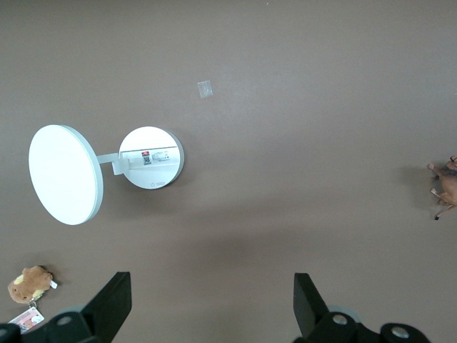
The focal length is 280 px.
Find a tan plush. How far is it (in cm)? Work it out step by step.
Position in the image: (29, 286)
Edges: (20, 276), (41, 295)
Apparent size = √((41 − 20)² + (295 − 276)²) = 28 px
Real size ≈ 5.6 cm
Distance = focal length × real size / apparent size = 280 × 5.6 / 28 = 56.0 cm
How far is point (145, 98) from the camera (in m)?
0.538
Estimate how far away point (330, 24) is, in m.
0.509
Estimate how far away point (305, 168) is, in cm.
54.2
